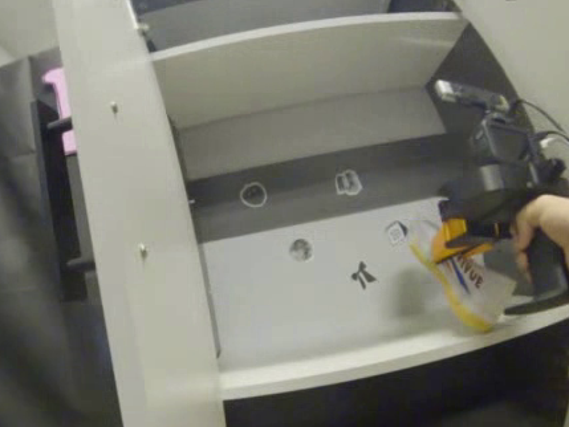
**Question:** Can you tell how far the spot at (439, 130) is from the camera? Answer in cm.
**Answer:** ~72.6 cm

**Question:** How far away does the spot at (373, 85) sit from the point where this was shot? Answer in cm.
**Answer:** ~70.6 cm

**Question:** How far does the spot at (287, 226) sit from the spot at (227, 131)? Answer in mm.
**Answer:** ~193 mm

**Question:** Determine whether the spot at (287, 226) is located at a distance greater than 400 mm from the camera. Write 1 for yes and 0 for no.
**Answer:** 1

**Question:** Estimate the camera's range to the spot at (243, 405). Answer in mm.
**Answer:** ~615 mm

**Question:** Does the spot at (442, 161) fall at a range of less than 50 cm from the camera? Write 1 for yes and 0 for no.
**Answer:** 0

